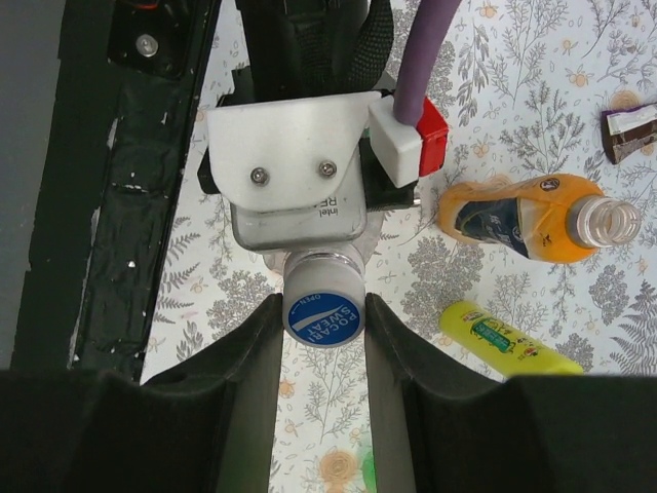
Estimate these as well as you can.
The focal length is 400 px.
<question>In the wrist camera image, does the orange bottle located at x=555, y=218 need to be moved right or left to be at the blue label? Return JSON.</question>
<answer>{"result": "left"}</answer>
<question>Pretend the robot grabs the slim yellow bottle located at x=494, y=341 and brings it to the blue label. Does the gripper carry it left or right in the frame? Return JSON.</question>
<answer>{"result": "left"}</answer>
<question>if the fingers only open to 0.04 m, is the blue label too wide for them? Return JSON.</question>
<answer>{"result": false}</answer>
